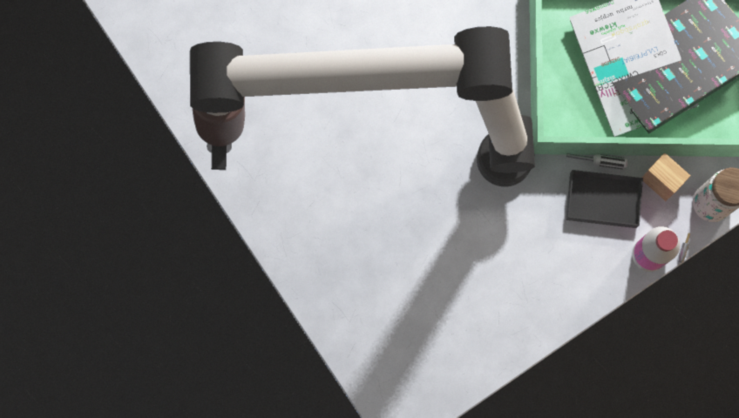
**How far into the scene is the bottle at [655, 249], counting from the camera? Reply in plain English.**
The distance from the camera to the bottle at [655, 249] comes out to 191 cm.

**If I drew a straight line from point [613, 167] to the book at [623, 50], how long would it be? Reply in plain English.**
The Euclidean distance from point [613, 167] to the book at [623, 50] measures 19 cm.

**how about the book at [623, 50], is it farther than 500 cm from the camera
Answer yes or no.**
no

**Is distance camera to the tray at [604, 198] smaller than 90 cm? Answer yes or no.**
no

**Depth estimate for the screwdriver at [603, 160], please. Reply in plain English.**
The camera sees the screwdriver at [603, 160] at a depth of 203 cm.

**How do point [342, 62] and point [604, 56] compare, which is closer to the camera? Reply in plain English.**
Looking at point [342, 62] and point [604, 56], what sits nearer the lens is point [342, 62].

